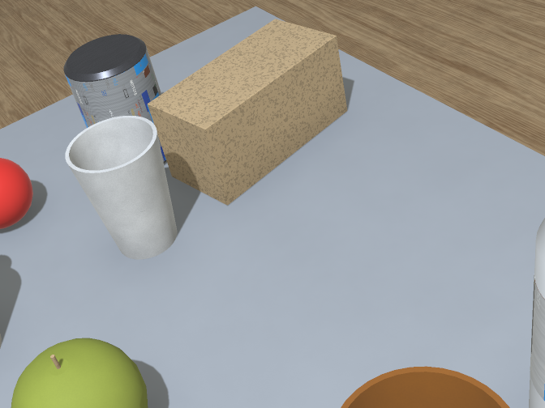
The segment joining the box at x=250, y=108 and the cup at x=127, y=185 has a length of 12.7 cm.
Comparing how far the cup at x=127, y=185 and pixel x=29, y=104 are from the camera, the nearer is the cup at x=127, y=185.
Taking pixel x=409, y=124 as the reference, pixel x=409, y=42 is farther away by 191.1 cm.
